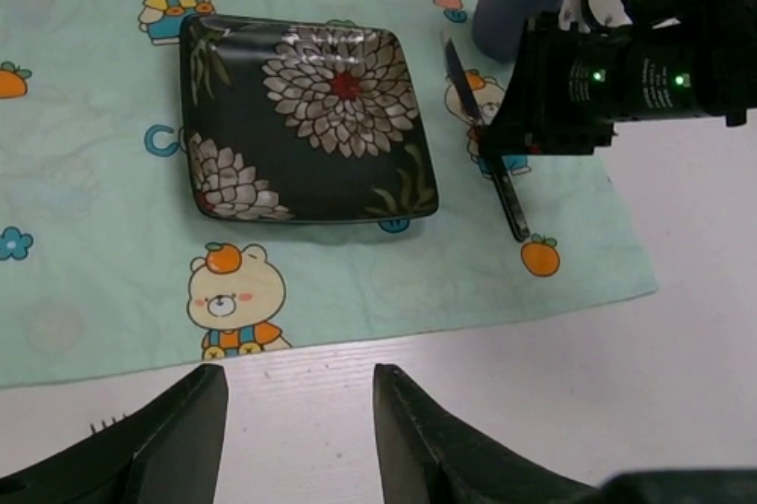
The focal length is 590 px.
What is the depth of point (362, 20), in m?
0.552
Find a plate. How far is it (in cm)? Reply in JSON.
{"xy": [308, 120], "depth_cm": 48.5}
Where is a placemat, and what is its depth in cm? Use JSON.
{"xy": [58, 165], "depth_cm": 42.8}
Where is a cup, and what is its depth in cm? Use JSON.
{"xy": [520, 6], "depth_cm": 51.5}
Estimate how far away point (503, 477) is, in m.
0.076
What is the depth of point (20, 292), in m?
0.389
